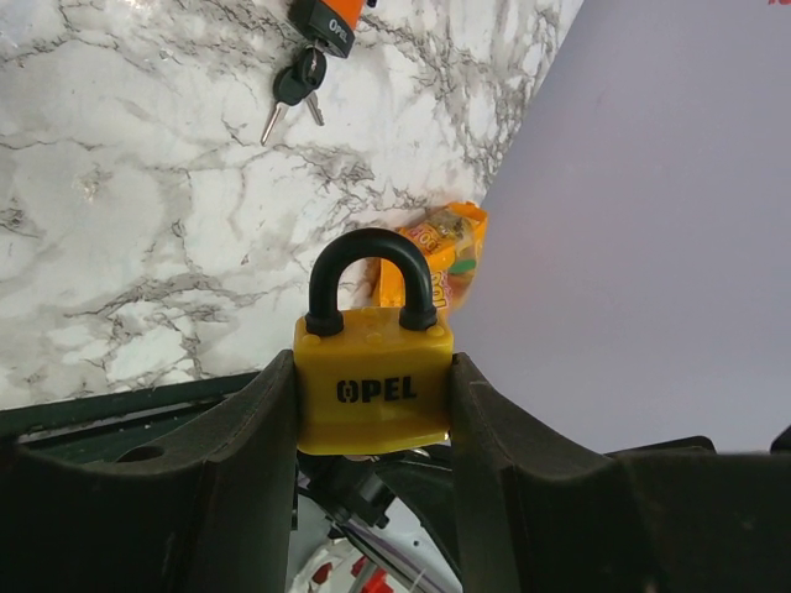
**Question:** If you crop this photo a little at a time from the top edge, which of the black shackle or the yellow OPEL padlock gets cut off first? Answer in JSON.
**Answer:** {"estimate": "the black shackle"}

**Question:** If this image were a map with north pointing down, which of the yellow OPEL padlock or the black shackle would lie further north? Answer in JSON.
**Answer:** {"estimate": "the yellow OPEL padlock"}

